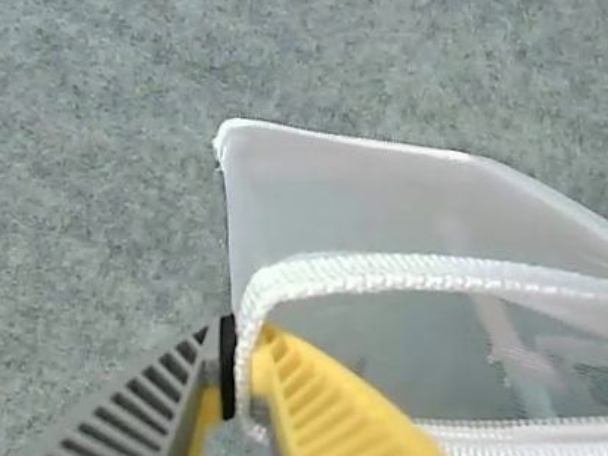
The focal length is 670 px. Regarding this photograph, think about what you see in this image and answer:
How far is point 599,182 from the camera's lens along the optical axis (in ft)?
1.109

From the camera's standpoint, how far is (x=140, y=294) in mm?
295

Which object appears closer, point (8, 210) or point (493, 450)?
point (493, 450)

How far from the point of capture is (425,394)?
0.302m

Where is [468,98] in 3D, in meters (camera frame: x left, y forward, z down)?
(-0.079, 0.331, -0.063)

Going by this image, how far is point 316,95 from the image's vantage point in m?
0.318

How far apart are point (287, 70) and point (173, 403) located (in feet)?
0.774

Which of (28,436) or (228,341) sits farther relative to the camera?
(28,436)

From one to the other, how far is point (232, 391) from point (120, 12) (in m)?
0.234

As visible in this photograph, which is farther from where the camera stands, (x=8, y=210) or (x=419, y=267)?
(x=8, y=210)

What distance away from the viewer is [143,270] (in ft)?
0.973

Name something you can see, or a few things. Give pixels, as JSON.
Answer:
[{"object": "pouch", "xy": [400, 238]}]

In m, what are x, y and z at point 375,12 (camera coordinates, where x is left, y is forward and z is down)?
(-0.034, 0.327, -0.104)

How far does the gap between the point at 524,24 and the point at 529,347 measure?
6.21 inches

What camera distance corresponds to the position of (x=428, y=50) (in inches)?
12.98

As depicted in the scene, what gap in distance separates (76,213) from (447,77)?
187mm

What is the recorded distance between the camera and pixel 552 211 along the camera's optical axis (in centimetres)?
32.6

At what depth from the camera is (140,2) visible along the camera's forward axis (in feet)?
1.011
